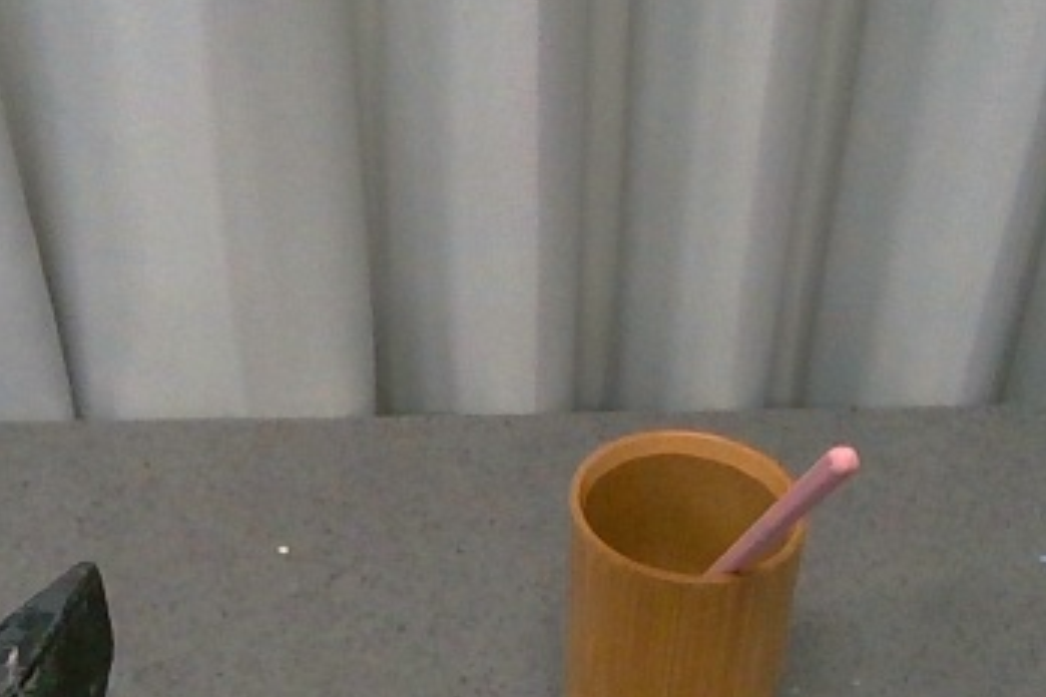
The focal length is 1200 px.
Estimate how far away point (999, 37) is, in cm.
58.3
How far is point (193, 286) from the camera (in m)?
0.635
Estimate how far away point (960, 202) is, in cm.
63.1
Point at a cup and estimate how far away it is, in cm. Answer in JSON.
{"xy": [677, 650], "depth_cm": 39.8}
